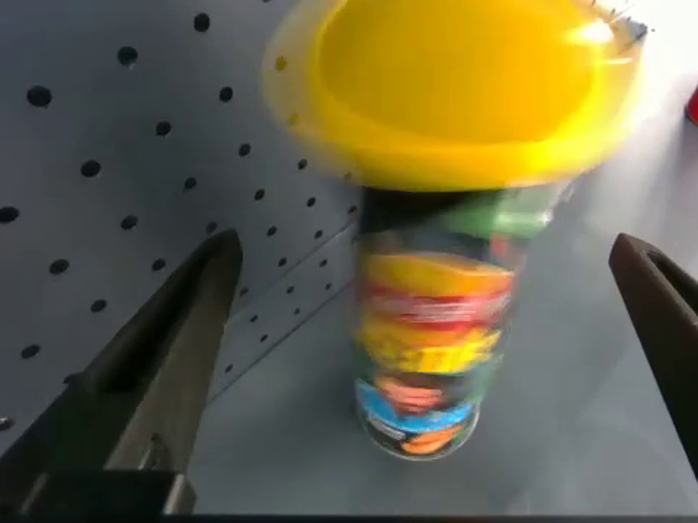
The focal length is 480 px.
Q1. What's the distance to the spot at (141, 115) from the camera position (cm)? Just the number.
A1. 16.3

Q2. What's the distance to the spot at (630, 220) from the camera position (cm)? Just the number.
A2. 31.5

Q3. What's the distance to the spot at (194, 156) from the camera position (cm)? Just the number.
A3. 18.6

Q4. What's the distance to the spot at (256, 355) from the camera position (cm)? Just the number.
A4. 28.0

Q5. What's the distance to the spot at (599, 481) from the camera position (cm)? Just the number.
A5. 21.6

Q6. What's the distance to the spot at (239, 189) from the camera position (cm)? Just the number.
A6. 21.1

